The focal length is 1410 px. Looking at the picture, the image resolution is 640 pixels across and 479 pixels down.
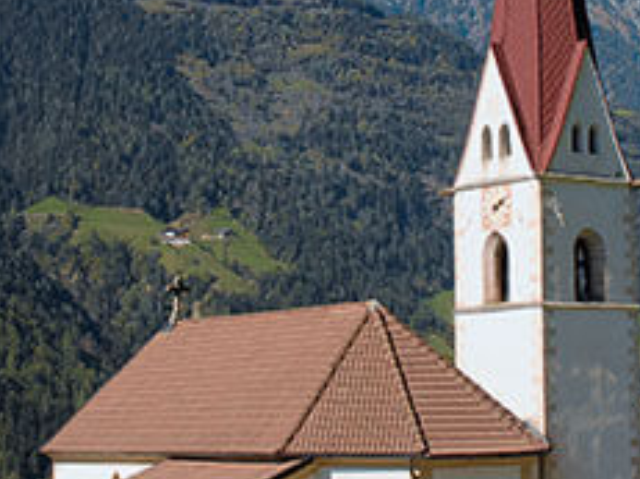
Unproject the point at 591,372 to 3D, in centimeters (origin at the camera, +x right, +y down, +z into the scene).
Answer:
(722, 354, 3728)

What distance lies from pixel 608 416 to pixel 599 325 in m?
2.44

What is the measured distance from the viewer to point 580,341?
3714 centimetres

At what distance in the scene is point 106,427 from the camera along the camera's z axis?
42816 mm

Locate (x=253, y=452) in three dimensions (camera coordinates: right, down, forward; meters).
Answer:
(-1.54, 5.04, 33.98)

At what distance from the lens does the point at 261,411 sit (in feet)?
118

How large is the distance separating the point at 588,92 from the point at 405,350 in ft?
28.7

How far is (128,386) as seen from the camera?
43978 mm

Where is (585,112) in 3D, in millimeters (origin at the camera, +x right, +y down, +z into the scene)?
(7243, -3463, 37899)

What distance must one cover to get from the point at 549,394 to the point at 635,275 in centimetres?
485

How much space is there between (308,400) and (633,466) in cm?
957

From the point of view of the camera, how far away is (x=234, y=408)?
3726cm

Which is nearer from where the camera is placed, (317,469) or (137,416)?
(317,469)

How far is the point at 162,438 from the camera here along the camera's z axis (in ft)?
129

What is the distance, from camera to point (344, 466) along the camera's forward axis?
108 feet

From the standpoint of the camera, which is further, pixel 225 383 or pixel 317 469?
pixel 225 383

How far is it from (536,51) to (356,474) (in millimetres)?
12506

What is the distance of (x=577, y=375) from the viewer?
36.9 meters

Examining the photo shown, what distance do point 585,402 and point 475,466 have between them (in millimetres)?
5008

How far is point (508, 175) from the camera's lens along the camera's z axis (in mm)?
37652
